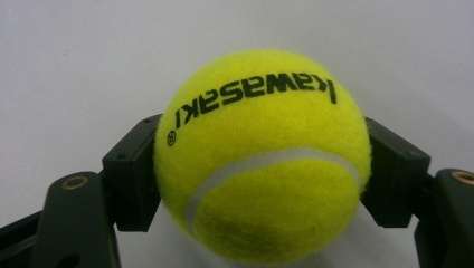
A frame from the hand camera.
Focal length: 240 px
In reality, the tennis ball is 6 cm wide.
